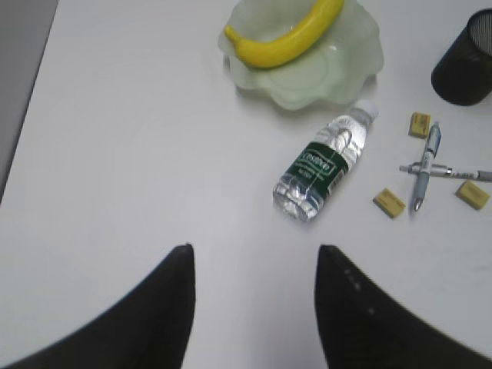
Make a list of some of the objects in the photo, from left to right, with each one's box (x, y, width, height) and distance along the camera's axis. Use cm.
- pale green bowl: [218, 0, 166, 110]; 54.9 cm
- yellow banana: [224, 0, 120, 68]; 52.5 cm
- plastic water bottle: [273, 100, 105, 122]; 42.2 cm
- small yellow block: [373, 188, 33, 30]; 46.0 cm
- pen: [400, 162, 92, 20]; 48.0 cm
- small yellow block: [409, 112, 21, 26]; 50.2 cm
- pen: [414, 122, 27, 89]; 48.7 cm
- black mesh pen holder: [431, 8, 61, 97]; 48.8 cm
- small yellow block: [456, 181, 34, 29]; 46.4 cm

